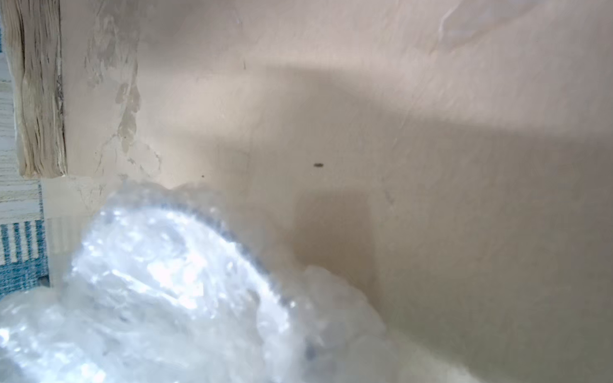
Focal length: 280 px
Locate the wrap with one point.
<140, 330>

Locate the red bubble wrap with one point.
Not visible.

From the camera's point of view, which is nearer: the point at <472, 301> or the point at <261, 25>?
point at <472, 301>

